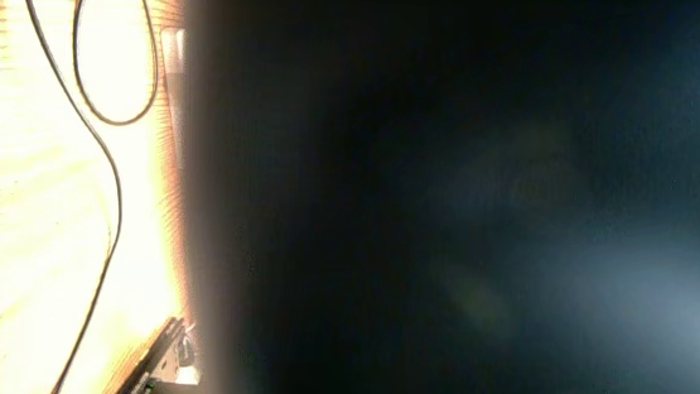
[request] Identify the one closer to the camera: the surface at (x=164, y=310) or the surface at (x=23, y=23).
[reply] the surface at (x=23, y=23)
[request] Identify the one closer to the camera: the surface at (x=93, y=120) or the surface at (x=43, y=104).
[reply] the surface at (x=43, y=104)
[request] Identify the one closer to the camera: the surface at (x=90, y=11) or the surface at (x=129, y=190).
[reply] the surface at (x=90, y=11)
